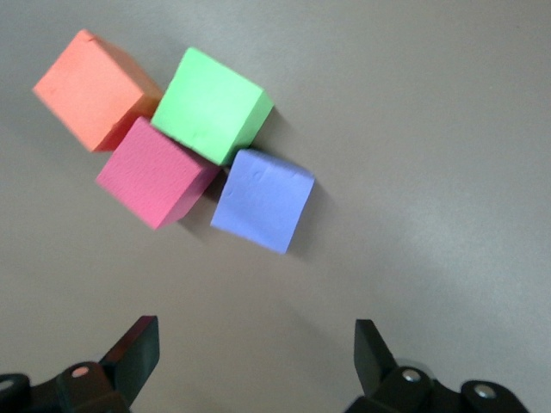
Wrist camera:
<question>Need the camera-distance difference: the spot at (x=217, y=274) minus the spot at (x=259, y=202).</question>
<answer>0.075 meters</answer>
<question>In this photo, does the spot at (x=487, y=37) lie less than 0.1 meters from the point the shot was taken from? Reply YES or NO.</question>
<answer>NO</answer>
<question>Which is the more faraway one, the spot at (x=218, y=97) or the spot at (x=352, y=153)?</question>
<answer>the spot at (x=352, y=153)</answer>
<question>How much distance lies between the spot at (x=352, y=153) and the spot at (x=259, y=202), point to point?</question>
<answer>0.101 meters</answer>
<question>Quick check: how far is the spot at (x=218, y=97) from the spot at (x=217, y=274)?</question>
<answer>0.165 meters</answer>
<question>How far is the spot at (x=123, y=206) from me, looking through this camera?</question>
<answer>0.313 meters</answer>
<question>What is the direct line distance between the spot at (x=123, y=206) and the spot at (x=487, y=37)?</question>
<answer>0.345 meters</answer>
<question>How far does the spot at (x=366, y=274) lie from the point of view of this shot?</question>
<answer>0.307 meters</answer>
